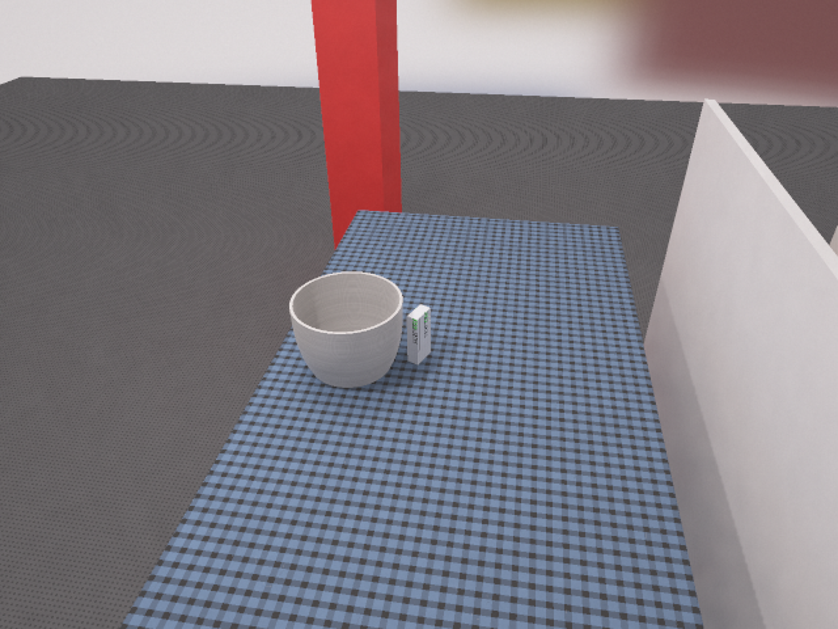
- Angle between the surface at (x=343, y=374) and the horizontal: 76 deg
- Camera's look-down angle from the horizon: 35 deg
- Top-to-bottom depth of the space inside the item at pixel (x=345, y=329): 12.1 centimeters
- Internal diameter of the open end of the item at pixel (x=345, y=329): 17.1 centimeters
